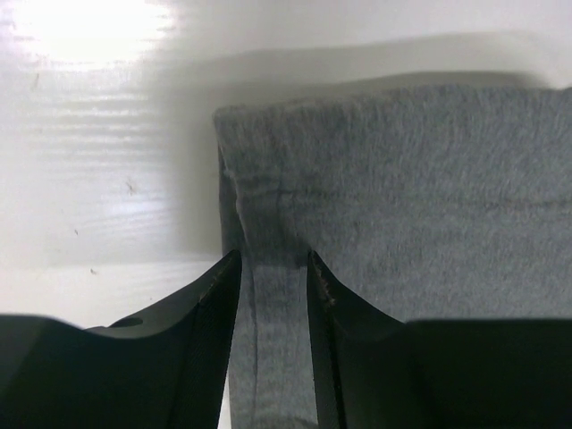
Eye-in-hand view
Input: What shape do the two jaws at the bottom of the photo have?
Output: They are wide at the base and taper to narrow tips.
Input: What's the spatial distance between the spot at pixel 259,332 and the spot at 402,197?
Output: The 3D distance between the spot at pixel 259,332 and the spot at 402,197 comes to 9.4 cm.
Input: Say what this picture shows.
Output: Two black gripper fingers are over a folded piece of grey fabric lying on a pale, shiny surface.
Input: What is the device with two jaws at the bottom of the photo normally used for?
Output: Grasping and picking things up
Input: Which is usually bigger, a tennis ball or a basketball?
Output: A basketball
